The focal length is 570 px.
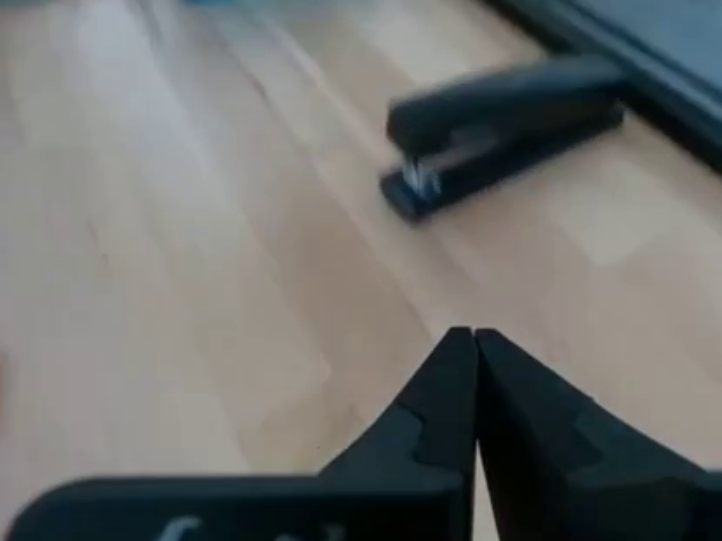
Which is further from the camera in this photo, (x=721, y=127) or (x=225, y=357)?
(x=721, y=127)

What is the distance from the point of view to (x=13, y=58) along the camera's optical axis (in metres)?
0.445

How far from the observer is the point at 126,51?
0.439m

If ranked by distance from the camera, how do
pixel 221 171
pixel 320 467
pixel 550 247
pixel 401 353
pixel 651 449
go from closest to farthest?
1. pixel 651 449
2. pixel 320 467
3. pixel 401 353
4. pixel 550 247
5. pixel 221 171

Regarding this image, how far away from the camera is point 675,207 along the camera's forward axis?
0.288 meters

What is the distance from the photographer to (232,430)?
0.246 metres

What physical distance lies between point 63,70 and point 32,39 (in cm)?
6.1

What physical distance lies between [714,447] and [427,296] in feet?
0.458

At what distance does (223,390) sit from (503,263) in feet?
0.478

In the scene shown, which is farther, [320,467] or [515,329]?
[515,329]

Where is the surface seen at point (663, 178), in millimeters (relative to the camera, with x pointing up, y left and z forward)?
(53, -173, 302)

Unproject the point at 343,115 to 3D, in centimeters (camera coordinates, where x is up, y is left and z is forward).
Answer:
(10.0, 1.0, 36.6)

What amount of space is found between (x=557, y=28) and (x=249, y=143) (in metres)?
0.225

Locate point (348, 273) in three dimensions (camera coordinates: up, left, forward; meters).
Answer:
(-0.002, 0.005, 0.288)

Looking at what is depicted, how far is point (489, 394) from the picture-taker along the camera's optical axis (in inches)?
3.33

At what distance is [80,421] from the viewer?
0.257 metres

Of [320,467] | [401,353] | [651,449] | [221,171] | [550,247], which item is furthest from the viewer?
[221,171]

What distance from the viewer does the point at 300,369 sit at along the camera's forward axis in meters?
0.259

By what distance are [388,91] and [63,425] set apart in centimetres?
26.6

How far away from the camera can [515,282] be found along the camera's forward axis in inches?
10.73

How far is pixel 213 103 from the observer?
0.388 metres

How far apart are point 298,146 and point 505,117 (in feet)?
0.432

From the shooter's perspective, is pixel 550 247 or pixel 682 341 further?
pixel 550 247
